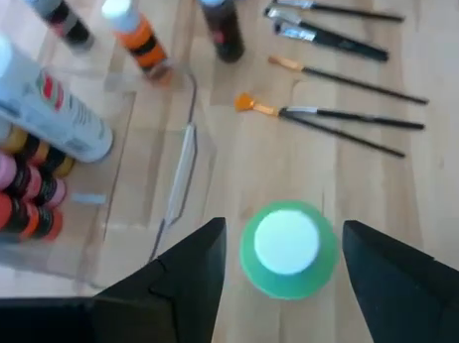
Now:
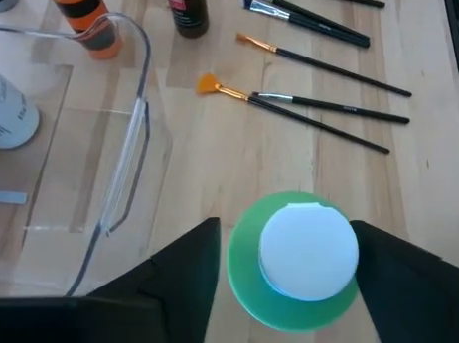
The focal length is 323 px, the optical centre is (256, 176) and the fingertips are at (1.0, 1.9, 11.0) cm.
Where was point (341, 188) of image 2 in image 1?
[360, 189]
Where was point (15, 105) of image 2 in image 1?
[97, 129]
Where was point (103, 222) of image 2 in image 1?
[166, 218]
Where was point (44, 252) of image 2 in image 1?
[121, 241]
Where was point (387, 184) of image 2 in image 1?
[403, 185]
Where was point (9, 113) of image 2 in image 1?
[93, 135]
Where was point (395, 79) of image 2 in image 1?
[413, 88]
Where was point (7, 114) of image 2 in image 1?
[92, 136]
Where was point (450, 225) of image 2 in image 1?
out of view
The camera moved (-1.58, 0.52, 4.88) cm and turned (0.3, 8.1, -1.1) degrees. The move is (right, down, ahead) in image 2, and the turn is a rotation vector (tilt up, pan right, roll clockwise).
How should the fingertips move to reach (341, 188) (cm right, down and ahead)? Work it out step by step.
Match in image 1: (360, 189)
Lens distortion: small
Corrected for the turn = (360, 189) rotated by (-0.3, -8.1, 1.1) degrees = (311, 192)
Disparity in x = 311 − 341 = -30 px
Pixels from centre = 311 − 256 = 55 px
Depth = (focal length × move right − pixels from centre × move ahead) ÷ disparity = (323 × (-1.58) − 55 × 4.88) ÷ (-30) = (-510.34 − 268.4) ÷ (-30) = -778.74 ÷ (-30) = 26.0 cm
Right of the camera = (x − centre x) × depth ÷ focal length = (341 − 256) × 26.0 ÷ 323 = 6.8 cm
Down from the camera = (y − centre y) × depth ÷ focal length = (188 − 176) × 26.0 ÷ 323 = 1.0 cm
From the fingertips = (right, down, depth) − fingertips = (6.8, 1.0, 26.0) − (1.0, 1.9, 11.0) = (5.8, -0.9, 15.0) cm
Would the fingertips close on that exact spot? no
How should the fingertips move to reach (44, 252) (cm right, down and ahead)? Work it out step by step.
Match in image 1: (121, 241)
Lens distortion: small
Corrected for the turn = (121, 241) rotated by (-0.3, -8.1, 1.1) degrees = (62, 244)
Disparity in x = 62 − 44 = 18 px
Pixels from centre = 62 − 256 = -194 px
Depth = (focal length × move right − pixels from centre × move ahead) ÷ disparity = (323 × (-1.58) − (-194) × 4.88) ÷ 18 = (-510.34 − (-946.72)) ÷ 18 = 436.38 ÷ 18 = 24.2 cm
Right of the camera ≈ -16.1 cm
Down from the camera ≈ 5.8 cm
From the fingertips = (right, down, depth) − fingertips = (-16.1, 5.8, 24.2) − (1.0, 1.9, 11.0) = (-17.1, 3.9, 13.2) cm
Would the fingertips close on that exact spot? no
